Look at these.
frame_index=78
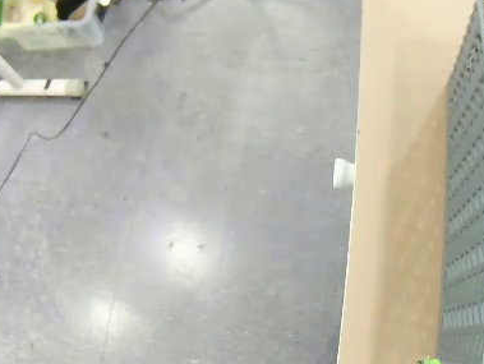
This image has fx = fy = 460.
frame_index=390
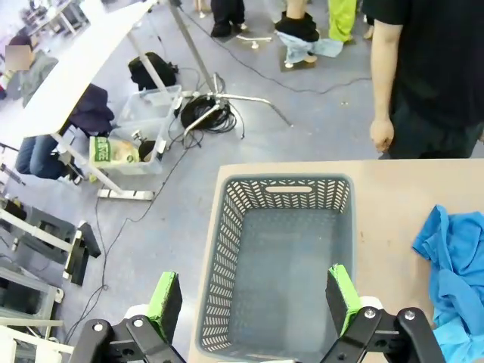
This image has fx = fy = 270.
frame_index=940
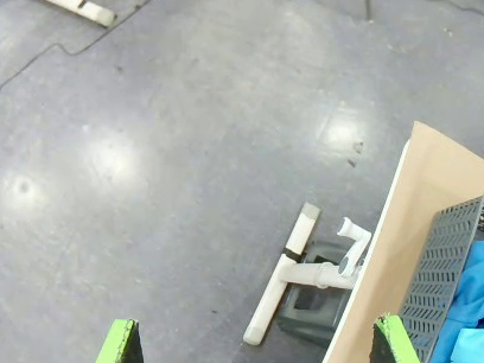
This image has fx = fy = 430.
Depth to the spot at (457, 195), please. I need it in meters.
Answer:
0.62
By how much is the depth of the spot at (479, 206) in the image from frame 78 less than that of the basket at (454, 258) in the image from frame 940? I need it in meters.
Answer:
0.25
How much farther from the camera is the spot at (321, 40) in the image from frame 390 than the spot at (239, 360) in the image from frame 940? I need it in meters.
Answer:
0.72
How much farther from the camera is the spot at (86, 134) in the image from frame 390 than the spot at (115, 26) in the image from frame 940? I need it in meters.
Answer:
0.61
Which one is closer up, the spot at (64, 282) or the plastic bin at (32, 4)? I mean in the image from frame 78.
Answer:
spot at (64, 282)
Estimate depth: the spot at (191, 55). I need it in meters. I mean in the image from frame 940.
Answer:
1.51
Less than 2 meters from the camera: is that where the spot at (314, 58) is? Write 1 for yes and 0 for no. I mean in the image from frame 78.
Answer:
1
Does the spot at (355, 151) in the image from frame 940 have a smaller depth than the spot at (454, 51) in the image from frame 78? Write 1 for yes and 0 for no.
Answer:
0
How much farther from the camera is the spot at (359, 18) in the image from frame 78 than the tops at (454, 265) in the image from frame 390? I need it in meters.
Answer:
1.09
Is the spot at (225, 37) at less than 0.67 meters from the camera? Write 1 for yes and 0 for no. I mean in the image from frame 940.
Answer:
0
